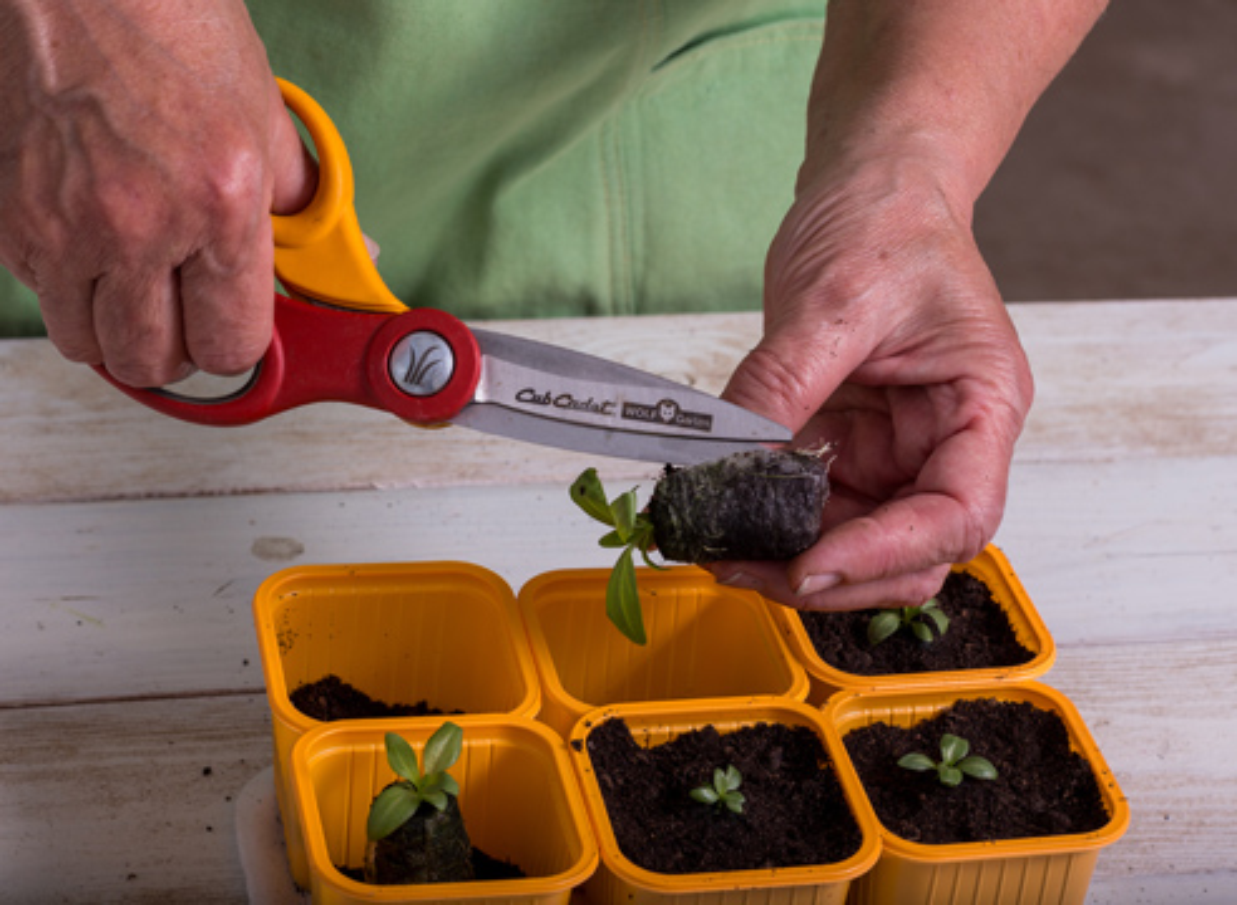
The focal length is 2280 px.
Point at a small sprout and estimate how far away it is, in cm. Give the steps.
Position in the image: (624, 541)
Edges: (594, 468), (639, 642)
Apparent span = √((639 - 594)² + (642 - 468)²) = 180 px
Physical span ≈ 5.0 cm
Distance = focal length · physical span / apparent span = 2280 · 5.0 / 180 = 63.3 cm
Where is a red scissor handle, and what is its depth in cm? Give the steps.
Position in the image: (338, 365)
Edges: (121, 390), (478, 350)
Apparent span = √((478 - 121)² + (390 - 350)²) = 359 px
Physical span ≈ 9.8 cm
Distance = focal length · physical span / apparent span = 2280 · 9.8 / 359 = 62.2 cm
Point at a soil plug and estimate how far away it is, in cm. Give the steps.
Position in the image: (710, 519)
Edges: (604, 546), (828, 481)
Apparent span = √((828 - 604)² + (546 - 481)²) = 233 px
Physical span ≈ 6.4 cm
Distance = focal length · physical span / apparent span = 2280 · 6.4 / 233 = 62.6 cm
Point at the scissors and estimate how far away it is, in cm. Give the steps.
Position in the image: (441, 353)
Edges: (99, 368), (788, 438)
Apparent span = √((788 - 99)² + (438 - 368)²) = 693 px
Physical span ≈ 19.0 cm
Distance = focal length · physical span / apparent span = 2280 · 19.0 / 693 = 62.5 cm
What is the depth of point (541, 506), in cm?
75.1
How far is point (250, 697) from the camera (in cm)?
67.9
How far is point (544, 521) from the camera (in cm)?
74.5
